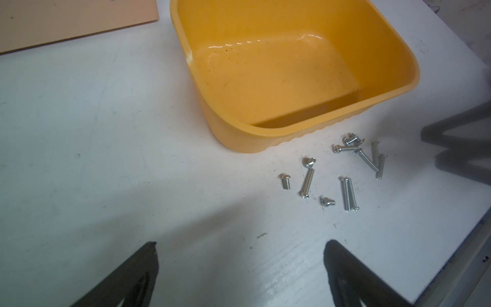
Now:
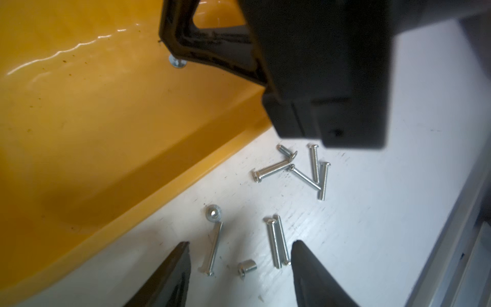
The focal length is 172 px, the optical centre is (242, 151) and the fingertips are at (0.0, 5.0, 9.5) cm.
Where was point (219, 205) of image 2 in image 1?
[310, 159]
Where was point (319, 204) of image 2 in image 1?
[376, 181]
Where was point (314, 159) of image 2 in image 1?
[375, 150]
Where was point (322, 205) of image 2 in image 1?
[378, 182]
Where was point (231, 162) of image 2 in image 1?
[318, 135]
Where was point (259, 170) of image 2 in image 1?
[338, 145]
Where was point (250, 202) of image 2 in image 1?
[330, 164]
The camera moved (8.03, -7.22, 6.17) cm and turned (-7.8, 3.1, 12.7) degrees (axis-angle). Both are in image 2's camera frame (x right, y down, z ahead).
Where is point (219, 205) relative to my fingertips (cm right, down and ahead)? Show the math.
In image 1: (310, 159)
Lens distortion: small
With the camera's turn undone = (310, 159) rotated by (7.8, -3.1, -12.7) degrees = (298, 122)
Disparity in y = 122 - 205 = -83 px
Pixels from centre = 122 - 151 = -29 px
Depth = (focal length · move down - pixels from centre · move ahead) / disparity = (172 · (-7.22) - (-29) · 6.17) / (-83) = (-1241.84 - (-178.93)) / (-83) = -1062.91 / (-83) = 12.8 cm
Right of the camera ≈ -1.7 cm
Down from the camera ≈ 3.7 cm
From the fingertips = (right, down, depth) - fingertips = (-1.7, 3.7, 12.8) - (0.0, 5.0, 9.5) = (-1.7, -1.3, 3.3) cm
If I closed now, would that point be between the fingertips? no
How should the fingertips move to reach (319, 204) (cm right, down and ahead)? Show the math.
In image 1: (376, 181)
Lens distortion: small
With the camera's turn undone = (376, 181) rotated by (7.8, -3.1, -12.7) degrees = (362, 129)
Disparity in y = 129 - 204 = -75 px
Pixels from centre = 129 - 151 = -22 px
Depth = (focal length · move down - pixels from centre · move ahead) / disparity = (172 · (-7.22) - (-22) · 6.17) / (-75) = (-1241.84 - (-135.74)) / (-75) = -1106.1 / (-75) = 14.7 cm
Right of the camera ≈ 6.5 cm
Down from the camera ≈ 4.2 cm
From the fingertips = (right, down, depth) - fingertips = (6.5, 4.2, 14.7) - (0.0, 5.0, 9.5) = (6.5, -0.8, 5.2) cm
If I closed now, would that point be between the fingertips? no
